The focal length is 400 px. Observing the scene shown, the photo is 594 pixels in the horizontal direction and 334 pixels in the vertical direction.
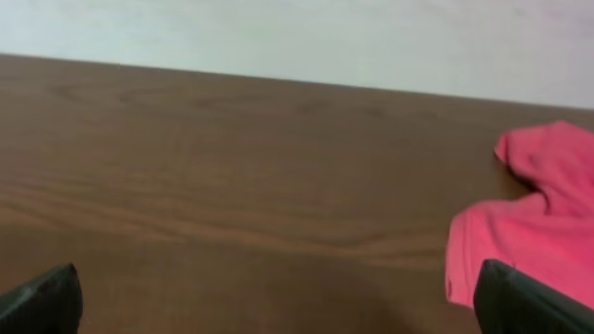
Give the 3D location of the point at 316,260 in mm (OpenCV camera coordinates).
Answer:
(15, 73, 320)

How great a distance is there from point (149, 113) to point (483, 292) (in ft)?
1.507

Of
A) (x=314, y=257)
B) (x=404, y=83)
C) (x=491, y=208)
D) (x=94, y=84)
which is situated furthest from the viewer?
(x=404, y=83)

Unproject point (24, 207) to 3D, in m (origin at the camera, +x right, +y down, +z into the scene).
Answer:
(-0.235, 0.035, 0.333)

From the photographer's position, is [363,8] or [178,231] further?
[363,8]

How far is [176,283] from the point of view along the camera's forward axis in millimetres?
289

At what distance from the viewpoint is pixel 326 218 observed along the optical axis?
0.361m

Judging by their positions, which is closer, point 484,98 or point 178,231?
point 178,231

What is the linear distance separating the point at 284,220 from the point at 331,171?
0.092 metres

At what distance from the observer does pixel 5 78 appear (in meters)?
0.526

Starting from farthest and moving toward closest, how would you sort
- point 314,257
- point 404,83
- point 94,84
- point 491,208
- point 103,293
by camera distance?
point 404,83, point 94,84, point 491,208, point 314,257, point 103,293

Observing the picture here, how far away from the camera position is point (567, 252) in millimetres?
333

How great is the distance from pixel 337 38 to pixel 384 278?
0.368m

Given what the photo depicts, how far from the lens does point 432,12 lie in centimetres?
54.2

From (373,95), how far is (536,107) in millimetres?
243

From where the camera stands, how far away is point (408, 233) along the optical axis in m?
0.357

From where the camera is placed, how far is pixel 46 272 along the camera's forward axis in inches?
11.24

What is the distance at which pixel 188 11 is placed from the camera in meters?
0.551

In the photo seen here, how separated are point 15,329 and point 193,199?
0.294 meters

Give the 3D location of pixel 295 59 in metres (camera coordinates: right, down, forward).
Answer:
(-0.003, -0.157, 0.585)

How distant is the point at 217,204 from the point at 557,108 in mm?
532

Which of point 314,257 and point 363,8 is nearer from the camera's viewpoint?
point 314,257

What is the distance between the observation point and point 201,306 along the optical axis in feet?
0.905
